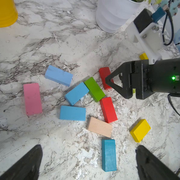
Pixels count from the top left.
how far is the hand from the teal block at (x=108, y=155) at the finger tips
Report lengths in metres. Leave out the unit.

0.165

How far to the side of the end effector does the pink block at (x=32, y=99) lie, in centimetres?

left 11.4

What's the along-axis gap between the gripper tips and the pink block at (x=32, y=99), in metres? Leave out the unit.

0.115

